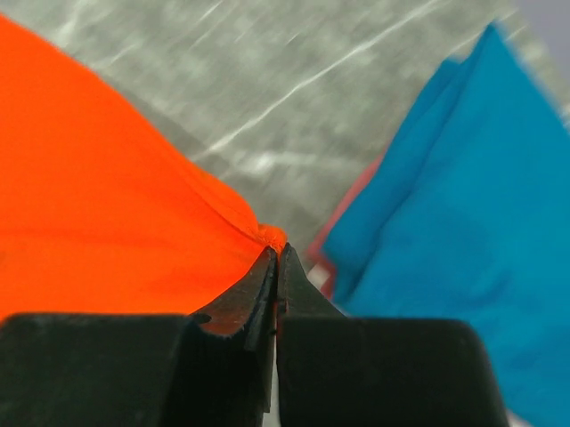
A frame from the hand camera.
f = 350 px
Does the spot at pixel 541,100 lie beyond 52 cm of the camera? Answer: no
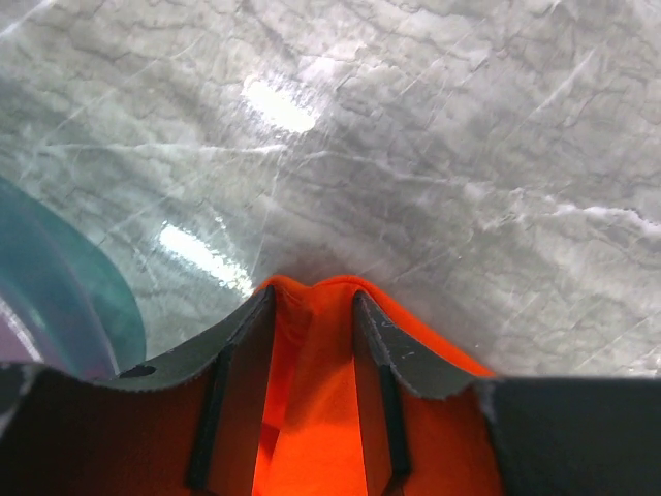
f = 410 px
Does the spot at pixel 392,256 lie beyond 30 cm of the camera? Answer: no
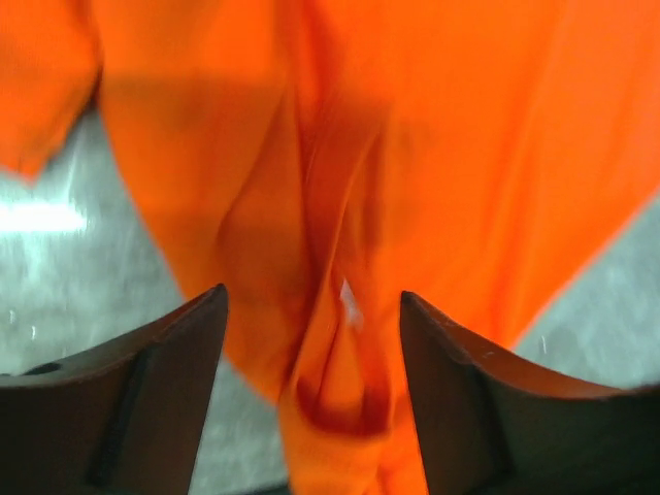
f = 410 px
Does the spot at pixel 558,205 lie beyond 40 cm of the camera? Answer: no
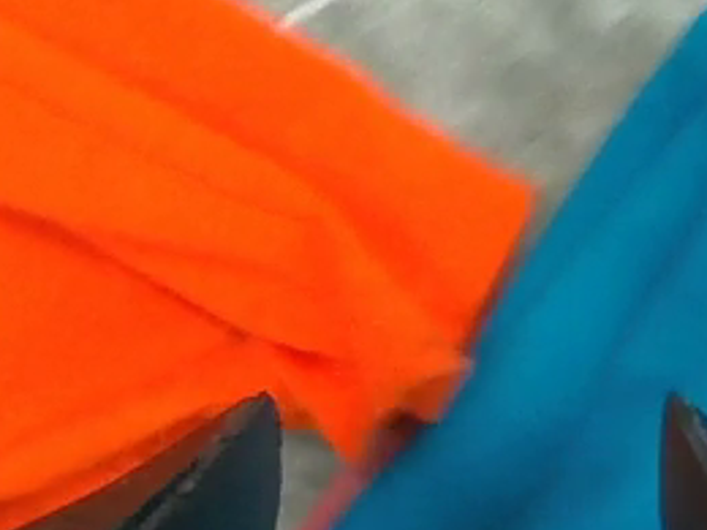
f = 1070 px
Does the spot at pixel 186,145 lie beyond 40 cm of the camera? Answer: no
